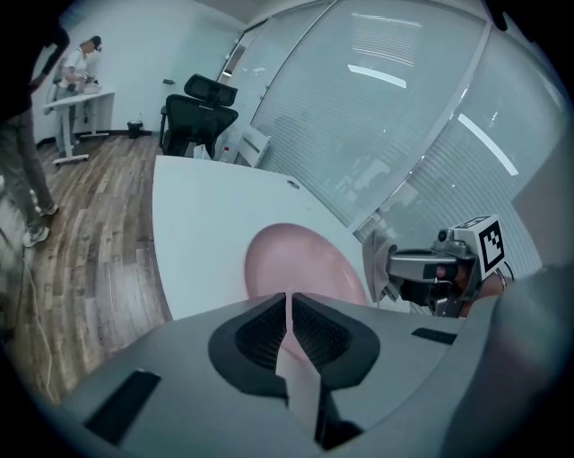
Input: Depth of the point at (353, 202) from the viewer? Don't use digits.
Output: fifty-three centimetres
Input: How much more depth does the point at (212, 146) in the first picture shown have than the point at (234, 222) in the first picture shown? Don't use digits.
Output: seventy-five centimetres
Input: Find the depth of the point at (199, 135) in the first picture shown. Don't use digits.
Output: eighty-one centimetres
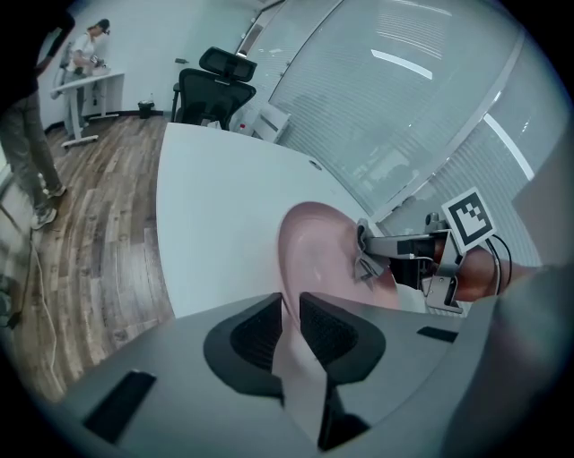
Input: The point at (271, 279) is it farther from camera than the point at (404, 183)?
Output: no
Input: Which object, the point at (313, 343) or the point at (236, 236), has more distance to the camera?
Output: the point at (236, 236)
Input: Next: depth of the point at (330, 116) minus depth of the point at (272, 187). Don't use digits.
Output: twenty-seven centimetres
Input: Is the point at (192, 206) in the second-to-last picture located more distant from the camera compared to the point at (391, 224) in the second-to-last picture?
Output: no
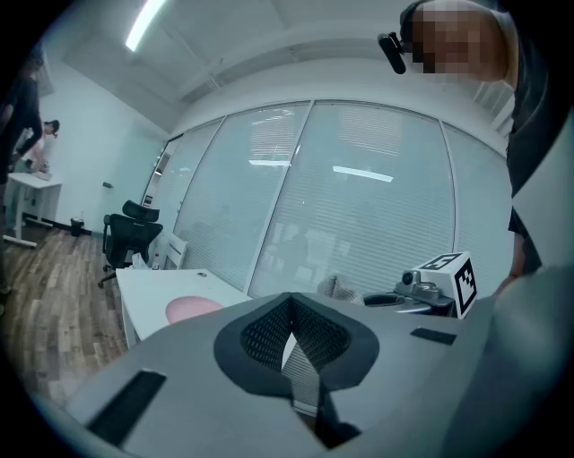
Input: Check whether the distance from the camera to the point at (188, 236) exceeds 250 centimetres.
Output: no
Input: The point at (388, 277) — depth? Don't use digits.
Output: fifty-six centimetres
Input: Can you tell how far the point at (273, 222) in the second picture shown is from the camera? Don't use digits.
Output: twenty centimetres
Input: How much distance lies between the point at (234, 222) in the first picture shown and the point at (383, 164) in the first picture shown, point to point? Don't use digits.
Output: fifty-five centimetres
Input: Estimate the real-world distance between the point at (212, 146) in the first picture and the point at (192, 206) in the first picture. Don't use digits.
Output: one hundred sixteen centimetres
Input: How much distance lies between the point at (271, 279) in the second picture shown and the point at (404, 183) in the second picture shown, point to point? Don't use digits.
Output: fifty-four centimetres
